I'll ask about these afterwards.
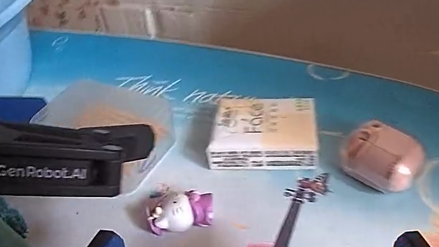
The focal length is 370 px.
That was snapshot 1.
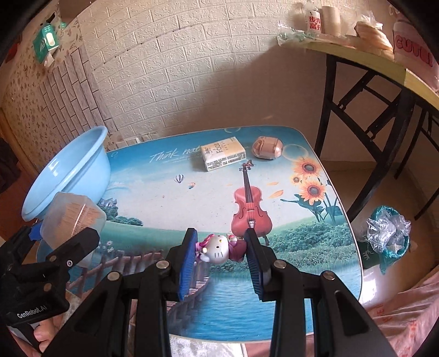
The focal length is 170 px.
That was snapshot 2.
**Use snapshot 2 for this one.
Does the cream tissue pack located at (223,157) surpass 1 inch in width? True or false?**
true

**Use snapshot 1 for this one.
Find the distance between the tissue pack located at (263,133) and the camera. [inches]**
8.5 inches

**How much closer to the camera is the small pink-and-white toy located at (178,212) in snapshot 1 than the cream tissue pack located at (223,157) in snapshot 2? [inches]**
2.6 inches

